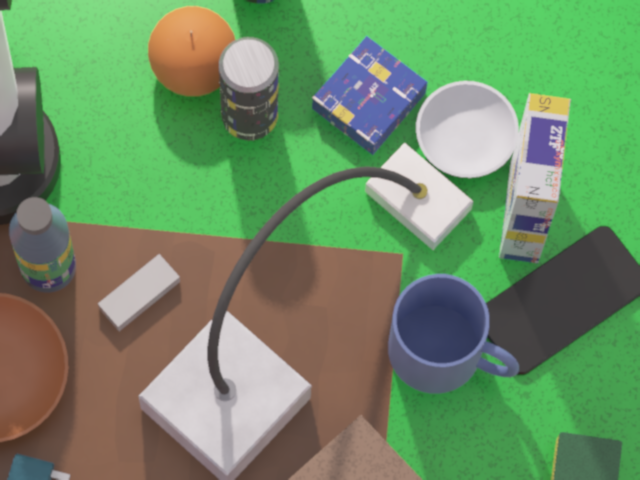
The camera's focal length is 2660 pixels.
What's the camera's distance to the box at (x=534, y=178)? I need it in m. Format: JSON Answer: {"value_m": 2.28}
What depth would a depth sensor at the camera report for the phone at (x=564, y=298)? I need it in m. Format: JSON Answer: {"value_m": 2.43}
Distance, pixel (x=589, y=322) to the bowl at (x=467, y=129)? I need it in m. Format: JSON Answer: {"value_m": 0.22}
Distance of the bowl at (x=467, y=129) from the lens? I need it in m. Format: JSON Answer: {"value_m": 2.48}
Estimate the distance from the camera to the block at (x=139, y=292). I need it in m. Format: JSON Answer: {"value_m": 2.42}
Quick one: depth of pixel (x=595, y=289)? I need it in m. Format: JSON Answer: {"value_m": 2.43}
